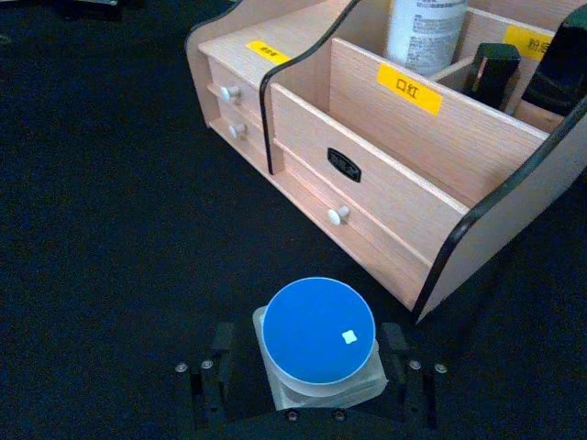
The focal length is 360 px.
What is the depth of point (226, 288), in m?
0.252
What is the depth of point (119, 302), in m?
0.248
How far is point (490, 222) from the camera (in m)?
0.178
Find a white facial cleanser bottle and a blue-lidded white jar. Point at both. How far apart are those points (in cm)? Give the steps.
White facial cleanser bottle: at (423, 33), depth ≈ 21.8 cm
Blue-lidded white jar: at (320, 330), depth ≈ 17.0 cm
Gap in the image plane ≈ 17.9 cm
Depth gap = 21.8 - 17.0 = 4.8 cm
Distance = √(gap in the image plane² + depth gap²) = √(17.9² + 4.8²) = 18.5 cm
